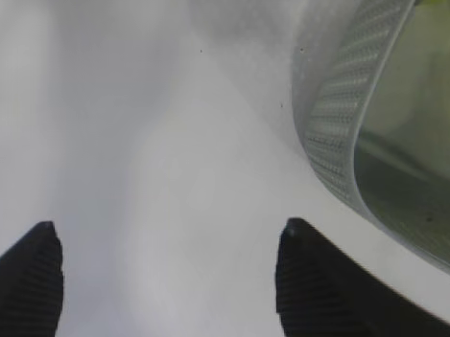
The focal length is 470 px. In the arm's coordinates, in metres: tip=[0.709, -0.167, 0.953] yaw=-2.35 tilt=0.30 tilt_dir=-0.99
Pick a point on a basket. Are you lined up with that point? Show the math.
Basket: at (361, 105)
Spot straight below the gripper: (145, 141)
Offset right in the image ≈ 0.084 m
Offset up in the image ≈ 0.027 m
Image right, in the arm's axes = (cos(yaw), sin(yaw)) = (cos(-2.35), sin(-2.35)) = (-0.703, -0.711)
Image up, in the arm's axes = (-sin(yaw), cos(yaw)) = (0.711, -0.703)
Move = offset right * image right + offset up * image up = 0.084 * (-0.703, -0.711) + 0.027 * (0.711, -0.703) = (-0.040, -0.079) m
New position = tip + move = (0.709, -0.167) + (-0.040, -0.079) = (0.669, -0.246) m
Length of the move = sqrt((-0.040)^2 + (-0.079)^2) = 0.089 m
Lined up (within 0.02 m)? 0.089 >= 0.02, so no
